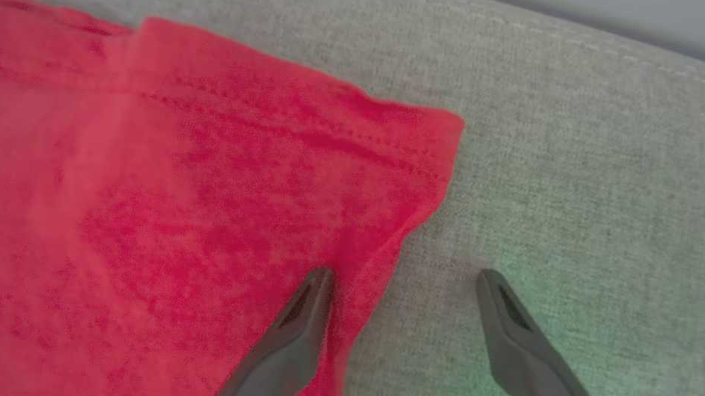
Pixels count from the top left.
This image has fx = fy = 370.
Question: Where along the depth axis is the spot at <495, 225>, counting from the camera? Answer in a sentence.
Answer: Its depth is about 0.118 m.

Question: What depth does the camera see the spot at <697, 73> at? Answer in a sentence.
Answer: I'd say 0.122 m.

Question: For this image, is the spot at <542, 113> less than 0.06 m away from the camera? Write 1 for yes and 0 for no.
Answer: 0

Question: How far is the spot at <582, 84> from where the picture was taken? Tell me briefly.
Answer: Depth: 0.123 m.

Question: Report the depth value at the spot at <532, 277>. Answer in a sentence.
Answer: I'd estimate 0.115 m.

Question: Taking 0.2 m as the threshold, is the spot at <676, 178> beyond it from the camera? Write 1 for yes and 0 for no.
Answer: 0

